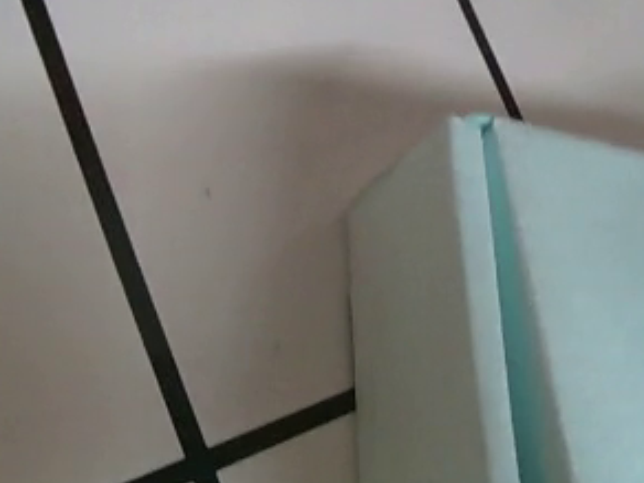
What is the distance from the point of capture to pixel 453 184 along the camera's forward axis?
0.444 feet

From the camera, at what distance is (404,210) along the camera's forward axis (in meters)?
0.148

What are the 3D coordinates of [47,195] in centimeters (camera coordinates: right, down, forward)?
(-4.4, -0.8, 14.5)

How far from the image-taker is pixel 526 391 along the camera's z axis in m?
0.125

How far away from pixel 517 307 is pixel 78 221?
7.2cm

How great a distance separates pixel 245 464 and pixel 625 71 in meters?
0.149

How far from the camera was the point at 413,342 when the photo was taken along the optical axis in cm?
14.2

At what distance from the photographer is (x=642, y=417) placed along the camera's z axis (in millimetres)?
128

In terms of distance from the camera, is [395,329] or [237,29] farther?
[237,29]

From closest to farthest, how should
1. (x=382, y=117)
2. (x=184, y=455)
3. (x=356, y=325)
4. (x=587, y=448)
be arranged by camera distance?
(x=587, y=448) → (x=184, y=455) → (x=356, y=325) → (x=382, y=117)

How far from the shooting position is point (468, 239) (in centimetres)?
13.2

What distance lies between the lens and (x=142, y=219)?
0.151 m

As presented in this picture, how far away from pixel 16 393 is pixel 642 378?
95mm

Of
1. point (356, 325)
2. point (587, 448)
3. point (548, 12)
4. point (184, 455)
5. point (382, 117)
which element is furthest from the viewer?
point (548, 12)

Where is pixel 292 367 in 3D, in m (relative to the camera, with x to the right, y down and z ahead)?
(-0.005, 0.022, 0.155)

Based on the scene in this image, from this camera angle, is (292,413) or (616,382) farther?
(292,413)

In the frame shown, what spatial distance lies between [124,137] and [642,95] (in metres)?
0.142

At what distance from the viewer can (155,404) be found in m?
0.142

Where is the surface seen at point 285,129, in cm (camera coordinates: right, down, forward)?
(-0.7, -2.2, 17.0)

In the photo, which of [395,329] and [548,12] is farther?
[548,12]

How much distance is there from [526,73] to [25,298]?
0.128 m

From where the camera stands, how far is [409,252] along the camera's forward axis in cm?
14.6
